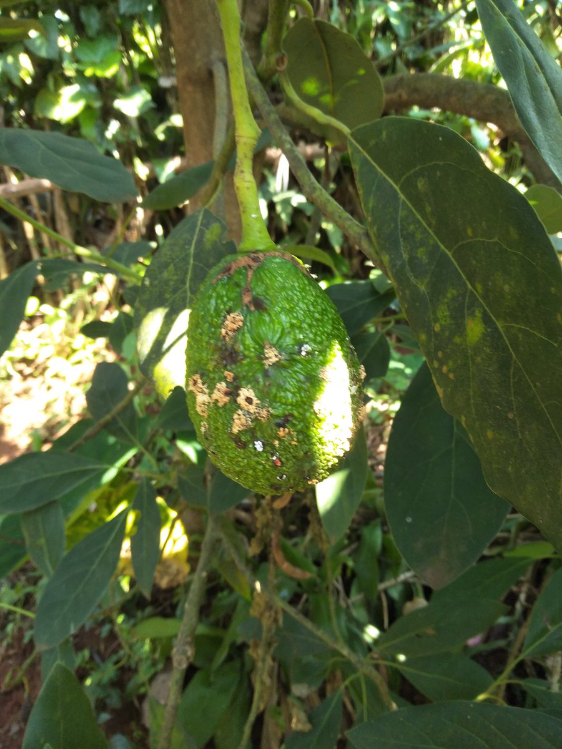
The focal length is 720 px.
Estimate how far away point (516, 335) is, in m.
0.237
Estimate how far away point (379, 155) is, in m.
0.282
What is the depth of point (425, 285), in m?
0.258
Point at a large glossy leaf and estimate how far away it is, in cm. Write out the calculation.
Position in the image: (437, 488)
Endpoints: (420, 367), (453, 578)
Apparent span = sqrt((453 - 420)^2 + (578 - 367)^2) = 214 px
Physical span: about 11.0 cm
Distance from the camera = focal length * physical span / apparent span = 720 * 11.0 / 214 = 37.0 cm
